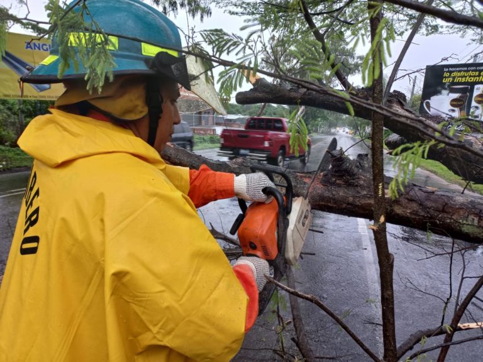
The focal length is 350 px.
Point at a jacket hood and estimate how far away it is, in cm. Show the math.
Position in the image: (80, 139)
Endpoints: (22, 133), (158, 153)
Size in the image = sqrt((158 - 22)**2 + (153 - 133)**2) = 137 px
Real size ~ 28.6 cm
Depth = focal length * real size / size in the image = 350 * 28.6 / 137 = 73.1 cm
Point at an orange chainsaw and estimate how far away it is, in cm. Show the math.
Position in the image: (273, 229)
Endpoints: (261, 313), (277, 170)
Size in the image = sqrt((277 - 261)**2 + (313 - 170)**2) = 144 px
Real size ~ 44.3 cm
Depth = focal length * real size / size in the image = 350 * 44.3 / 144 = 107.7 cm
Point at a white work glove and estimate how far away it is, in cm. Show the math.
Position in the image: (251, 186)
Endpoints: (234, 188), (273, 184)
Size in the image = sqrt((273 - 234)**2 + (188 - 184)**2) = 39 px
Real size ~ 12.5 cm
Depth = focal length * real size / size in the image = 350 * 12.5 / 39 = 112.2 cm
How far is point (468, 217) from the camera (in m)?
1.304
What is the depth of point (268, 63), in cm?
57.0
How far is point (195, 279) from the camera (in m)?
0.661
